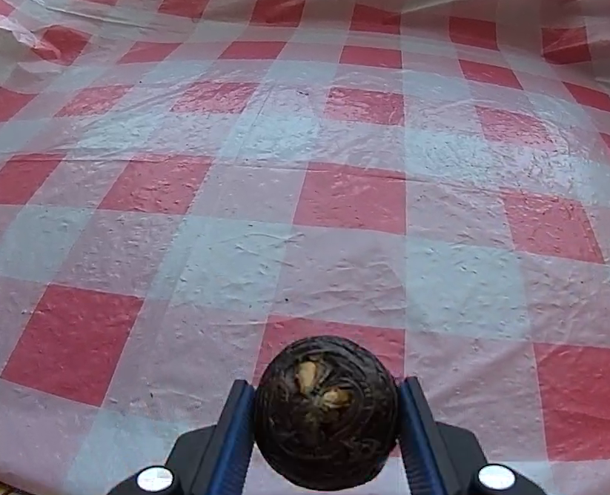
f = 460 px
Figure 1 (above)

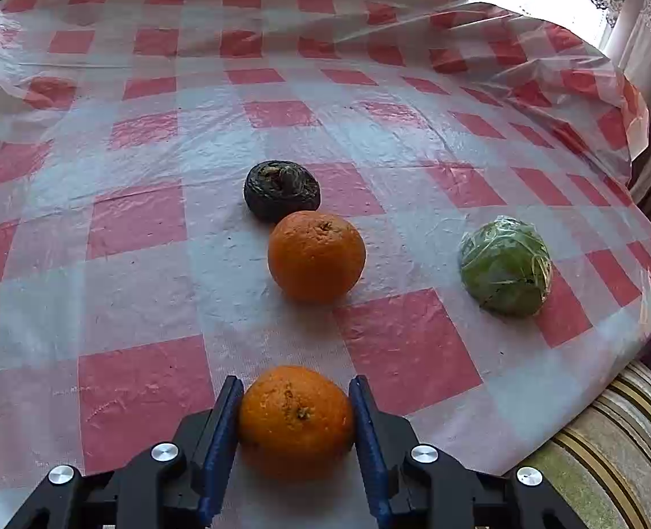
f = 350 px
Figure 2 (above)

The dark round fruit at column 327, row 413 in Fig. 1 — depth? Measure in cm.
Looks like 10.0 centimeters.
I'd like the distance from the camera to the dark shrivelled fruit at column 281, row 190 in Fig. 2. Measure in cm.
17.6 centimeters from the camera.
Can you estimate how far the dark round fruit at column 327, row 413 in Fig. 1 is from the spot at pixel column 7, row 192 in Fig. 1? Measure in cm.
About 27.2 centimeters apart.
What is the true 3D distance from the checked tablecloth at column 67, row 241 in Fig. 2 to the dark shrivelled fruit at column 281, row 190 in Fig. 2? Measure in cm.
About 12.2 centimeters apart.
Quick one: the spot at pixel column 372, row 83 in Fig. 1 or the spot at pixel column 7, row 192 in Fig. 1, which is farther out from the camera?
The farther one is the spot at pixel column 372, row 83 in Fig. 1.
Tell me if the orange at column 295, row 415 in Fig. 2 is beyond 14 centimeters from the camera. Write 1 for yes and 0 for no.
0
